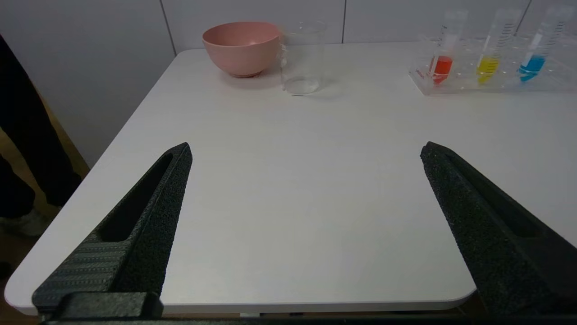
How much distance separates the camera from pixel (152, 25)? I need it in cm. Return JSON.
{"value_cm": 65.9}
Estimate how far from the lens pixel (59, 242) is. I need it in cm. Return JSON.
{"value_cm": 30.3}
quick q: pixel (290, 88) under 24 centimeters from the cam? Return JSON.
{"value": false}
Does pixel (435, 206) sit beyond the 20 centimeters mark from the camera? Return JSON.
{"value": true}
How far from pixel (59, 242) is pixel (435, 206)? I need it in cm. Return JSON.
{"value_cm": 40.2}
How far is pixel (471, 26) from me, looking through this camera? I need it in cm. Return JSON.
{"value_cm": 65.2}
